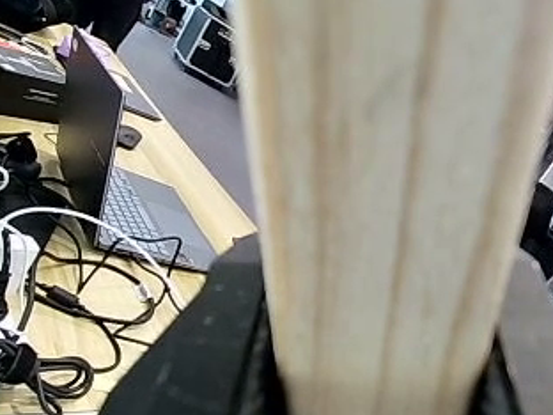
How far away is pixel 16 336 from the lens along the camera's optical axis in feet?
1.838

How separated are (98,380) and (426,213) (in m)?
0.626

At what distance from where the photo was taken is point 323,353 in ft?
0.204

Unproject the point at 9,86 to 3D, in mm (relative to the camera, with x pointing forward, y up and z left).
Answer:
(1136, 228, 493)

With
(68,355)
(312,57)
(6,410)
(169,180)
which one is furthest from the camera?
(169,180)

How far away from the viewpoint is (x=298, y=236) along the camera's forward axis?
0.190ft

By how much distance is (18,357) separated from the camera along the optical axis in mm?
523

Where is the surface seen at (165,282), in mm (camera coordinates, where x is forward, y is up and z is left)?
(858, -115, 164)

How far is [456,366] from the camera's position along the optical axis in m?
0.060

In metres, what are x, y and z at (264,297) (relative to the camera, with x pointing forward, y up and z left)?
(0.072, -0.012, 0.001)

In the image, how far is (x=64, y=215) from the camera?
891mm

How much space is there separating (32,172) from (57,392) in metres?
0.452

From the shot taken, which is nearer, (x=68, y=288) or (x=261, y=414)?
(x=261, y=414)

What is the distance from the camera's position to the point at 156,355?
0.215ft

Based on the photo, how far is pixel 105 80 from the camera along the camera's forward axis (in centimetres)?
82.6

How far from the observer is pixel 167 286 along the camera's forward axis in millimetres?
855

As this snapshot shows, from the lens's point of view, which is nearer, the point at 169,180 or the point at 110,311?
the point at 110,311

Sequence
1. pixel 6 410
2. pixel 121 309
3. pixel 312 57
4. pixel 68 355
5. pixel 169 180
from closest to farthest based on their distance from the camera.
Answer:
pixel 312 57 < pixel 6 410 < pixel 68 355 < pixel 121 309 < pixel 169 180

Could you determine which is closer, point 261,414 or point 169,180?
point 261,414

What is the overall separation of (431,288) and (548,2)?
3.1 centimetres

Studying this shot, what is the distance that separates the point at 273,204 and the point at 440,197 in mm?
17

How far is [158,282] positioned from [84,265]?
10.5 cm
